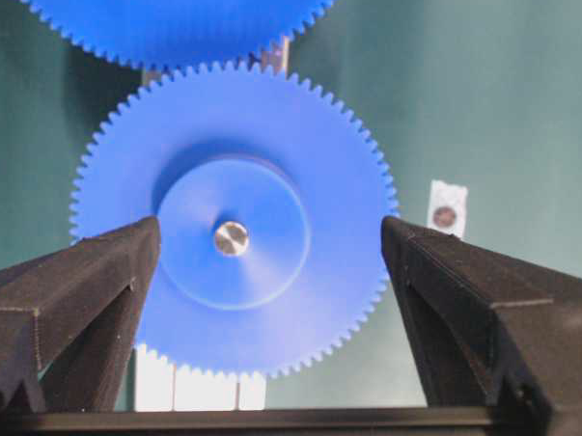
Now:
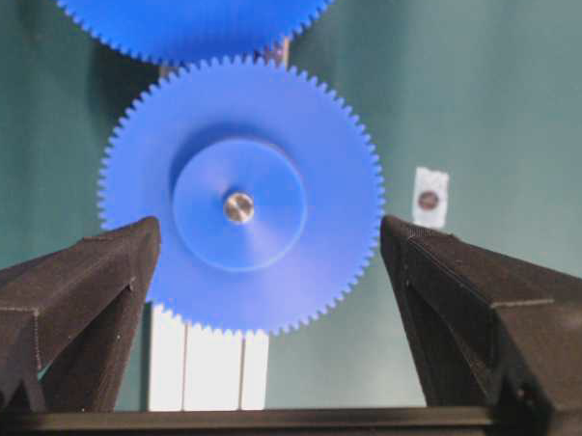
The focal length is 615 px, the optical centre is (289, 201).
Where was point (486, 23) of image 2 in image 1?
[510, 20]
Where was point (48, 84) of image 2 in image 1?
[17, 90]
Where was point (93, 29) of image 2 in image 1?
[63, 29]
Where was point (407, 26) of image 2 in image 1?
[421, 24]
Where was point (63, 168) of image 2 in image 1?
[35, 184]
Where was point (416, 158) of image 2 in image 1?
[430, 171]
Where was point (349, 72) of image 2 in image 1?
[356, 76]
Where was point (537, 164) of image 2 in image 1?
[564, 177]
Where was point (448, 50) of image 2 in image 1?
[466, 51]
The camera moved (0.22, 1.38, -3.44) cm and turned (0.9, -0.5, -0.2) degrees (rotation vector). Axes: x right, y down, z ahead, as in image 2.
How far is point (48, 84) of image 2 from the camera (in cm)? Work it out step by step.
Match in image 1: (17, 90)
Lens distortion: small
Corrected for the turn = (17, 90) rotated by (-0.9, 0.5, 0.2) degrees = (24, 99)
Disparity in x = 24 − 48 = -24 px
Pixels from centre = 24 − 289 = -265 px
Depth = (focal length × move right − pixels from centre × move ahead) ÷ disparity = (615 × 0.22 − (-265) × (-3.44)) ÷ (-24) = (135.3 − 911.6) ÷ (-24) = -776.3 ÷ (-24) = 32.3 cm
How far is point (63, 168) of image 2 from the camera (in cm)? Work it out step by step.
Match in image 1: (35, 184)
Lens distortion: small
Corrected for the turn = (35, 184) rotated by (-0.9, 0.5, 0.2) degrees = (41, 193)
Disparity in y = 193 − 168 = 25 px
Pixels from centre = 193 − 201 = -8 px
Depth = (focal length × move down − pixels from centre × move ahead) ÷ disparity = (615 × 1.38 − (-8) × (-3.44)) ÷ 25 = (848.7 − 27.52) ÷ 25 = 821.18 ÷ 25 = 32.8 cm
